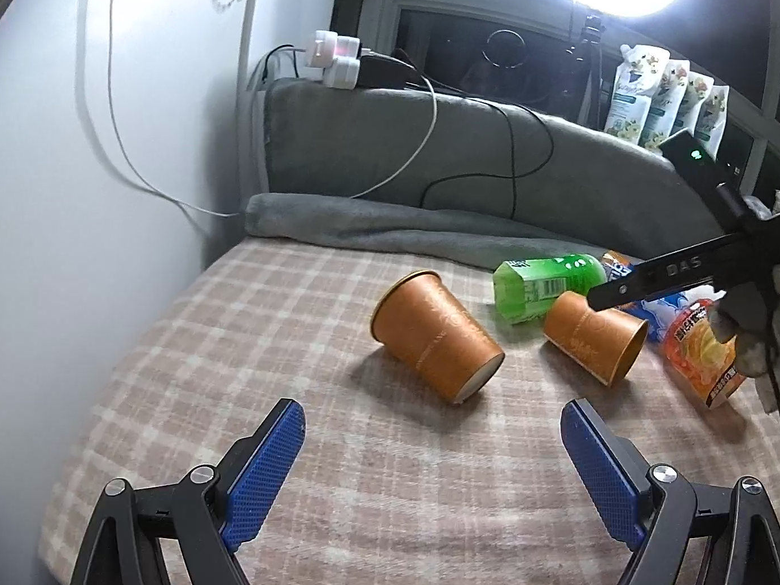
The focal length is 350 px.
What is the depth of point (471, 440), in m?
0.230
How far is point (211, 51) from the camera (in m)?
0.276
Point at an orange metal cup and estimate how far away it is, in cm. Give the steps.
Pixel: (418, 319)
Opposite edges: (408, 365), (464, 308)
Size in pixels = √((464 − 408)² + (365 − 308)²) = 80 px
Physical size ≈ 5.8 cm
Depth = focal length × physical size / size in pixels = 350 × 5.8 / 80 = 25.4 cm
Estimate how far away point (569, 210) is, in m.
0.438
